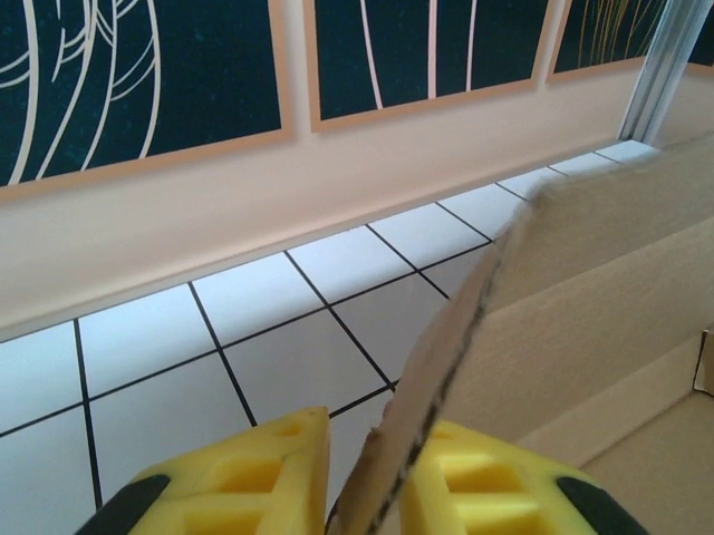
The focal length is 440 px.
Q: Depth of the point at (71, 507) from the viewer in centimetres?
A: 26.1 centimetres
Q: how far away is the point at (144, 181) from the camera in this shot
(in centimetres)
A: 39.3 centimetres
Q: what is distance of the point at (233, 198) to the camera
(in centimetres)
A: 44.6 centimetres
